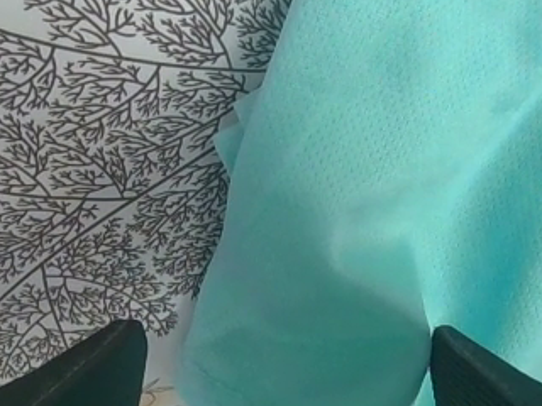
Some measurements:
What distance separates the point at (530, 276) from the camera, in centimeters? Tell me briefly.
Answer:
Seen from the camera, the point at (530, 276) lies at a depth of 15.3 cm.
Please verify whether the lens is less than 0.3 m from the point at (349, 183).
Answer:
yes
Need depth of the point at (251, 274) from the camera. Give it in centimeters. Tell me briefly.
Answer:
The camera sees the point at (251, 274) at a depth of 14.2 cm.
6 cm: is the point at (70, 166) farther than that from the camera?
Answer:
yes
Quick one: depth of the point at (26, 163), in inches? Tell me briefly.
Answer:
The camera sees the point at (26, 163) at a depth of 5.4 in.
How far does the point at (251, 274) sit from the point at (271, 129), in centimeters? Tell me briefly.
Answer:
The real-world distance between the point at (271, 129) and the point at (251, 274) is approximately 3.3 cm.
